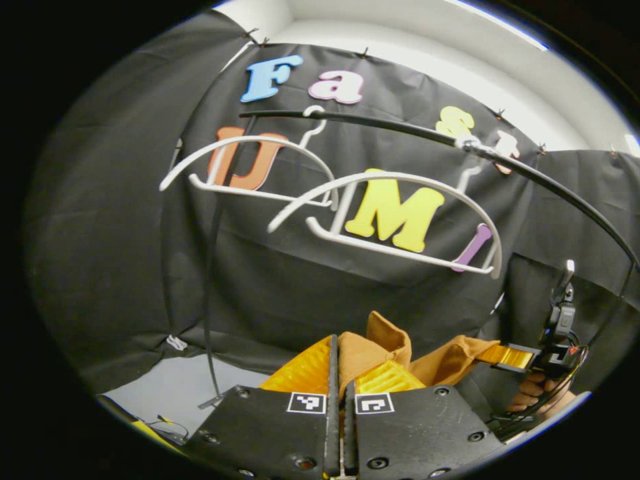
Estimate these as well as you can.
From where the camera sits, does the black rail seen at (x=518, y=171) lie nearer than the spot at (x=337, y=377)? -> no
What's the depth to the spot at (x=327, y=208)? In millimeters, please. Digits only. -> 730
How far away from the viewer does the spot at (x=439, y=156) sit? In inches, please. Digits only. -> 26.7
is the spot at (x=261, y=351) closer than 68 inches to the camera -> yes
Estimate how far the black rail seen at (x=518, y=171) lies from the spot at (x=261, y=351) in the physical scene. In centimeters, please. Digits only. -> 124.9
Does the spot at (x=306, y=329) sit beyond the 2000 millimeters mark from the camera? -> no
